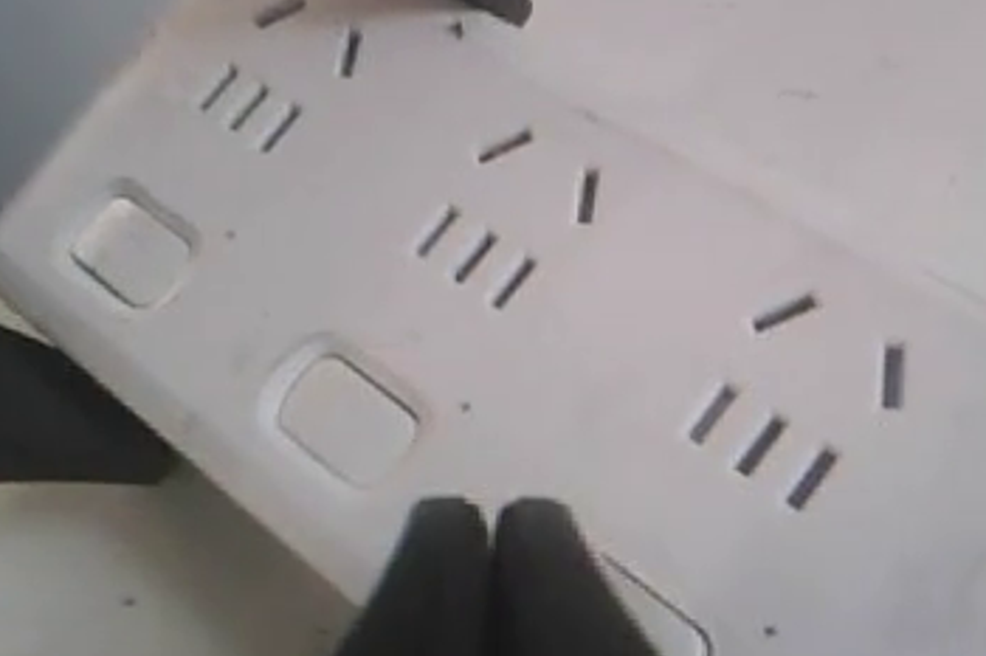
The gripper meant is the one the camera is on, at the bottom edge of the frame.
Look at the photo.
[request] Must the end effector translate rightward to align with the power strip? (Y/N)
[reply] Y
[request] Point the gripper at the power strip: going by the camera picture, up or down?
[reply] up
[request] The power strip — how far ahead of the fingertips along the approach axis? No need to be exact.
[reply] 4 cm
